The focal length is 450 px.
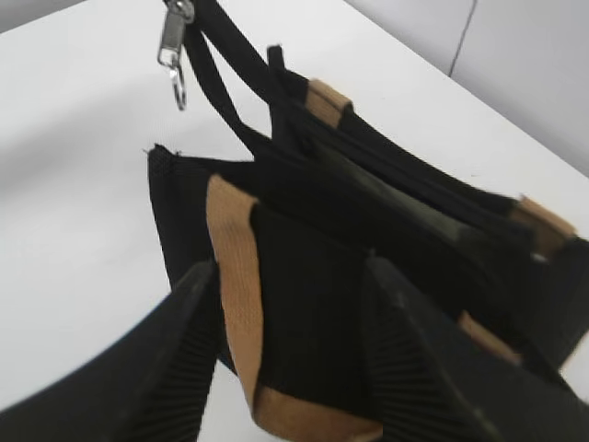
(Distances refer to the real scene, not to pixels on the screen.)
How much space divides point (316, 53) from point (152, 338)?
1.688 ft

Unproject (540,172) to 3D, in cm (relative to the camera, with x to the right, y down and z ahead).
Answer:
(23.8, -3.1, 44.4)

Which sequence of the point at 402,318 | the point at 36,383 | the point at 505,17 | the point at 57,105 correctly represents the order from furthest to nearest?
the point at 57,105 → the point at 505,17 → the point at 36,383 → the point at 402,318

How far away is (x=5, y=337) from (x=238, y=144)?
0.267 metres

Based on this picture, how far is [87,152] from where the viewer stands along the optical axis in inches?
18.65

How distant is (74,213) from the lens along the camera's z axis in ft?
1.420

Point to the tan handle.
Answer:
[233,268]

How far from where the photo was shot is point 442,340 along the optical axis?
0.081 m

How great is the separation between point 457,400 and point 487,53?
0.503 metres

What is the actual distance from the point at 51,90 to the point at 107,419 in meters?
0.557

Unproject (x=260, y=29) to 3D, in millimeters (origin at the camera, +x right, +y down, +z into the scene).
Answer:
(-45, -223, 577)

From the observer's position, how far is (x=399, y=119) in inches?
19.21

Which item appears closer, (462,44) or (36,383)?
(36,383)

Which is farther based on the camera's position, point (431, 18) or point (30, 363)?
point (431, 18)

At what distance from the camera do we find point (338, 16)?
1.922 ft

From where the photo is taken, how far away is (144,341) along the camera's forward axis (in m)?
0.081

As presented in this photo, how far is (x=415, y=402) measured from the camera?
0.079 meters

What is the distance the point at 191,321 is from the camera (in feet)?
0.295
